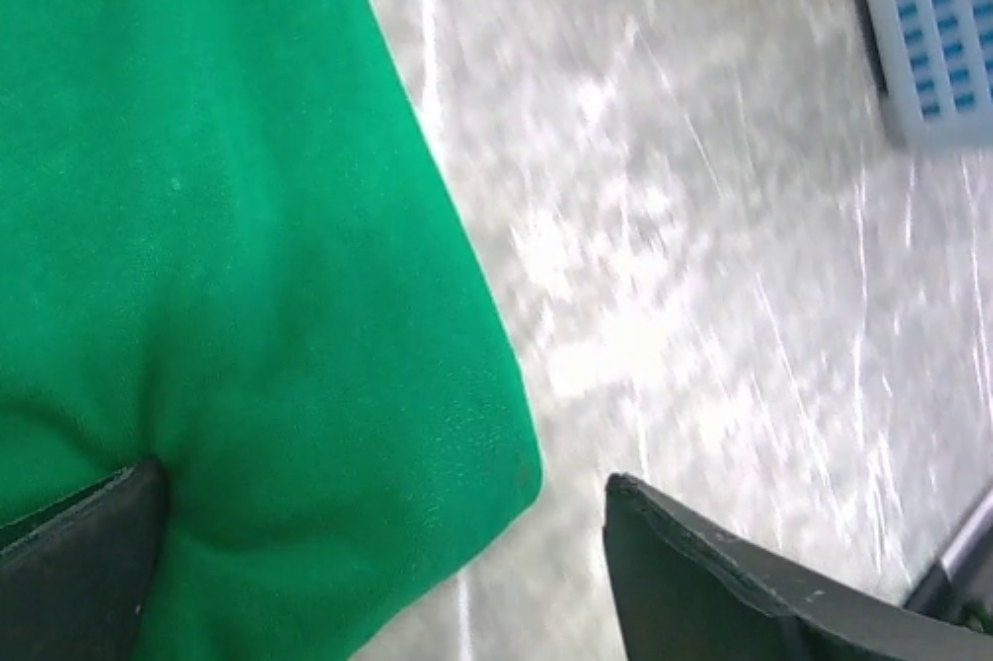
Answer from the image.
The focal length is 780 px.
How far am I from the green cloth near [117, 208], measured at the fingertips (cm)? 7.3 cm
